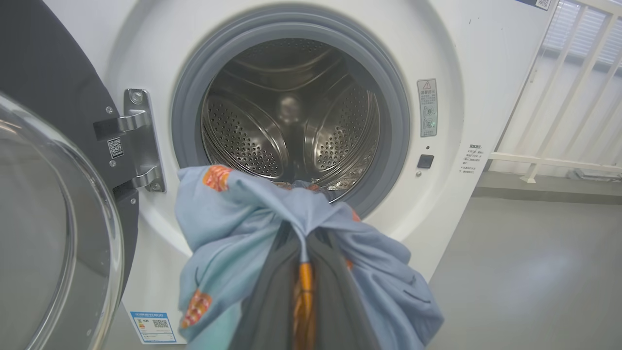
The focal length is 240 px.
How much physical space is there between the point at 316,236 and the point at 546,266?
4.007 ft

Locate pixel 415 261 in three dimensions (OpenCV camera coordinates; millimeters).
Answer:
(196, 173, 437)

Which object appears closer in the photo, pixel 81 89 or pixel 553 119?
pixel 81 89

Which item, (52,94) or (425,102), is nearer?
(52,94)

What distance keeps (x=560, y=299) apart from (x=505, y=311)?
0.240 meters

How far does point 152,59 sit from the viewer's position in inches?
10.65

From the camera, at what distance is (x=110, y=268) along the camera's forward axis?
0.592 feet

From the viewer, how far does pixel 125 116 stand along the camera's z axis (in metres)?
0.285

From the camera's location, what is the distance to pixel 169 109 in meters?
0.297

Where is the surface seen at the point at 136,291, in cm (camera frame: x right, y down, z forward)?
(-29.4, 21.0, 39.3)

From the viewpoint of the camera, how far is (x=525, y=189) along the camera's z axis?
122.7 cm

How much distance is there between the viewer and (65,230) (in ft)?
0.687

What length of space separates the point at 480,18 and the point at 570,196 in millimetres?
1605

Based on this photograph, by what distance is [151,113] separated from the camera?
291 mm

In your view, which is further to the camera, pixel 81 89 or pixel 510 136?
pixel 510 136

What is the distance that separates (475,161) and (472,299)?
574mm

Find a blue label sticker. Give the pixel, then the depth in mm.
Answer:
(153,325), 434 mm

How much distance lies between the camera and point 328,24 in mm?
271
